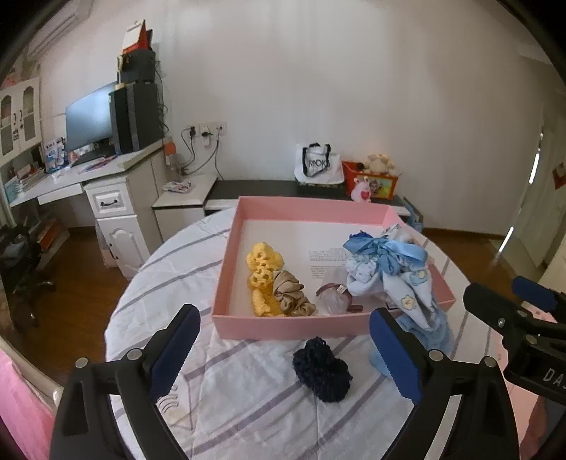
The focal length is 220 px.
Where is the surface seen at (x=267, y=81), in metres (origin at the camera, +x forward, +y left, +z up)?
(1.047, 0.076, 0.960)

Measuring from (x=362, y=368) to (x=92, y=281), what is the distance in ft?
5.99

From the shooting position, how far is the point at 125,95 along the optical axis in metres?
0.75

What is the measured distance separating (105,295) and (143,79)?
140.0 centimetres

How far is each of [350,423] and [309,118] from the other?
141.4 cm

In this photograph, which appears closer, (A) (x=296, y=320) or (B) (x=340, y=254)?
(A) (x=296, y=320)

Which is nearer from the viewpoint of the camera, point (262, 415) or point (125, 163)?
point (262, 415)

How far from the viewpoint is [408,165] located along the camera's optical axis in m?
1.36

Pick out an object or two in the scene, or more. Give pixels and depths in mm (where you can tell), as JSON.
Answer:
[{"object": "beige scrunchie", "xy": [292, 294], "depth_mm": 291}, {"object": "monitor", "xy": [88, 124]}, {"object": "pink tray", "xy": [294, 327], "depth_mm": 258}, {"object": "clear pouch", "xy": [333, 299]}]

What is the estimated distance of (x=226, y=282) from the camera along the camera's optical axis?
0.32m

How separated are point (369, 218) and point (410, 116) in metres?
1.23

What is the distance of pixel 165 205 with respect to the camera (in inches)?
43.97

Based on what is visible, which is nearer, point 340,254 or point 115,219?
point 340,254

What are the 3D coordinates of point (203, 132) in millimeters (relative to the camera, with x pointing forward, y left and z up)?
(1231, 492, 715)

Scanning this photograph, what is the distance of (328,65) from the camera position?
3.200 ft

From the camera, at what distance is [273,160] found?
1.37m

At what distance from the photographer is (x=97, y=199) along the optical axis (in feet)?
2.84

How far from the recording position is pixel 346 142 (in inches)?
50.90
